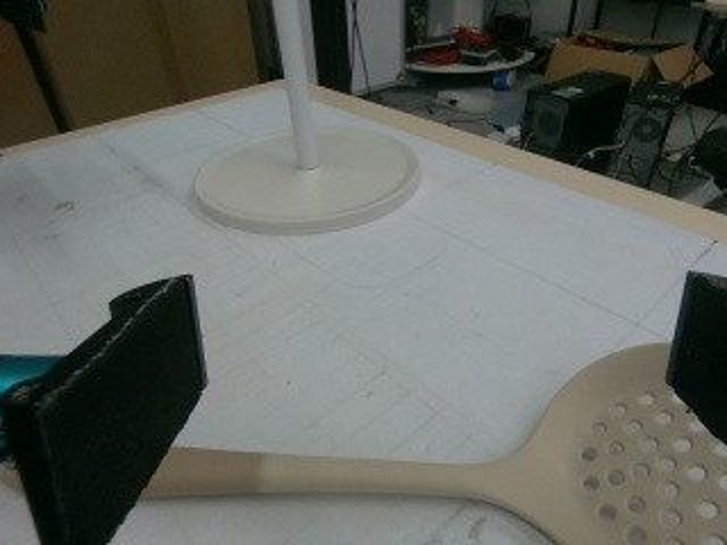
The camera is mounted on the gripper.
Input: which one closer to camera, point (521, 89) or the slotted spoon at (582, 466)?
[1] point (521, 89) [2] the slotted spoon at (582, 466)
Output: 2
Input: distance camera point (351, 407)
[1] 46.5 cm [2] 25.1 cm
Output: 2
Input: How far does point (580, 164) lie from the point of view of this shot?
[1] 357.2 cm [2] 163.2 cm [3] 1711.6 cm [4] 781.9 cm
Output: 2
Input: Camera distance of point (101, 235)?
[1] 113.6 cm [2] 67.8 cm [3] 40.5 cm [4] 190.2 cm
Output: 3
